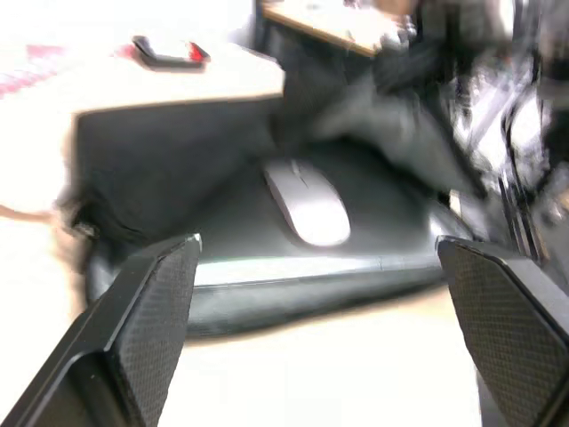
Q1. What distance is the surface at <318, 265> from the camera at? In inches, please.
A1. The surface at <318, 265> sits about 10.5in away.

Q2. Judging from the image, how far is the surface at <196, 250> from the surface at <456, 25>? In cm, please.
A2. I'd say 24.3cm.

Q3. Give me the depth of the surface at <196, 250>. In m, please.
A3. Depth: 0.102m.

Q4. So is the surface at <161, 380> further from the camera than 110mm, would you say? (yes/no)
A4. No.

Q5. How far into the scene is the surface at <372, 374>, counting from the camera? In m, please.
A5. Close to 0.215m.

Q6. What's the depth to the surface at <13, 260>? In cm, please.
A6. 23.2cm from the camera.

